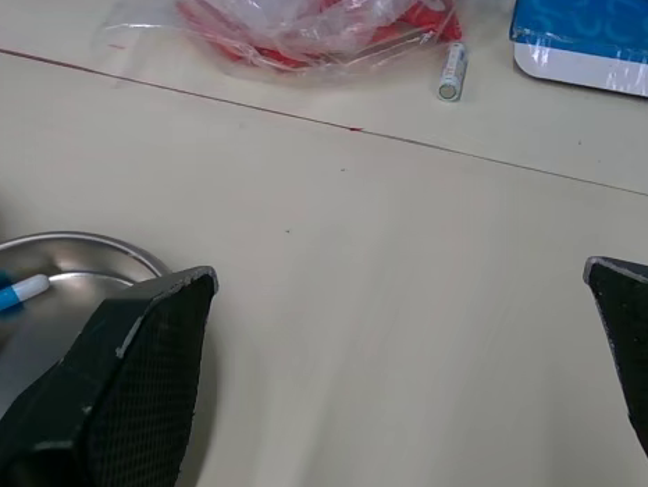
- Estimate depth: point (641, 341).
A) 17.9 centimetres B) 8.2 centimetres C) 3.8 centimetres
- B) 8.2 centimetres
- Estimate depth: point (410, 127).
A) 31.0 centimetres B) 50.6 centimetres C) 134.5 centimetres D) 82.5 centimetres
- A) 31.0 centimetres
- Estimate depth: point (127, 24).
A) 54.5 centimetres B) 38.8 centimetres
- B) 38.8 centimetres
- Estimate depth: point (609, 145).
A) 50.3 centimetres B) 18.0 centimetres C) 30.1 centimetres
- C) 30.1 centimetres
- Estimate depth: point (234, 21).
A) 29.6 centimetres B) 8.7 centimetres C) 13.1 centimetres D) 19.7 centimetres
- A) 29.6 centimetres
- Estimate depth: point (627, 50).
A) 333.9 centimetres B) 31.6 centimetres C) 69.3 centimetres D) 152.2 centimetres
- B) 31.6 centimetres
